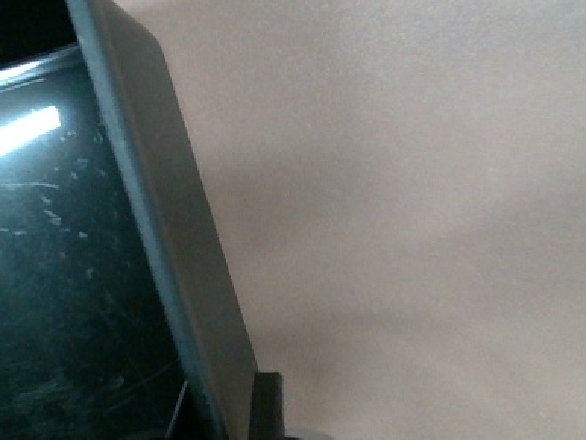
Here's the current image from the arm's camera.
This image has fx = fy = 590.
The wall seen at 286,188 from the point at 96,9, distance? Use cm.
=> I'd say 11.8 centimeters.
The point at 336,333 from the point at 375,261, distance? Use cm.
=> I'd say 3.1 centimeters.
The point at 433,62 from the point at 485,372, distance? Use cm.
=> I'd say 11.7 centimeters.
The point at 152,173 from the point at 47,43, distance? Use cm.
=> I'd say 10.1 centimeters.
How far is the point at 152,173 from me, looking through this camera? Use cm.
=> 11.3 centimeters.
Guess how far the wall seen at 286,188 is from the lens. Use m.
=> 0.211 meters, roughly.
